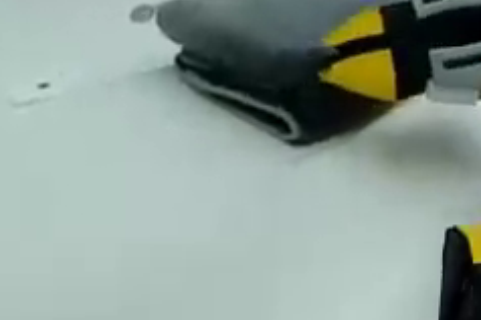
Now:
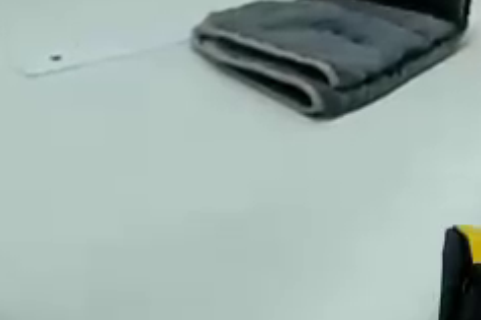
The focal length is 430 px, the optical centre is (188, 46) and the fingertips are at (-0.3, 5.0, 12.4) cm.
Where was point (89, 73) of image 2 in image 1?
[76, 101]
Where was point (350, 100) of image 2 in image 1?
[329, 128]
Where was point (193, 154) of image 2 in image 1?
[175, 184]
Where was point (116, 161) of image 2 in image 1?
[100, 190]
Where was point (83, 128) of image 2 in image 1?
[69, 157]
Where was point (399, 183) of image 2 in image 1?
[378, 212]
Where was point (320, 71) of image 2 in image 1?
[299, 99]
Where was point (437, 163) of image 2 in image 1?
[417, 191]
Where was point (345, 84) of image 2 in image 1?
[324, 112]
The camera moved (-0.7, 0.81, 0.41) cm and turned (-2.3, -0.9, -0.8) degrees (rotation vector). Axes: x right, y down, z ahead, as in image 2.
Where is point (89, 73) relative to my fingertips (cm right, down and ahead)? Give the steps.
Match in image 1: (76, 101)
Lens distortion: small
With the camera's turn undone = (76, 101) rotated by (2.3, 0.9, 0.8) degrees = (83, 82)
Disparity in y = 82 − 73 = 9 px, too small to triangulate
Depth by eye ≈ 32.0 cm
Right of the camera ≈ -7.5 cm
Down from the camera ≈ 2.1 cm
Offset = (right, down, depth) − fingertips = (-7.5, 2.1, 32.0) − (-0.3, 5.0, 12.4) = (-7.2, -2.9, 19.6) cm
If I closed now, would that point be between the fingertips? no
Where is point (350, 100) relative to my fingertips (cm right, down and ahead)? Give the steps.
Match in image 1: (329, 128)
Lens distortion: too large to triangulate
Depth by eye ≈ 25.3 cm
Right of the camera ≈ 10.1 cm
Down from the camera ≈ 3.4 cm
Offset = (right, down, depth) − fingertips = (10.1, 3.4, 25.3) − (-0.3, 5.0, 12.4) = (10.4, -1.6, 12.9) cm
If I closed now, would that point be between the fingertips? no
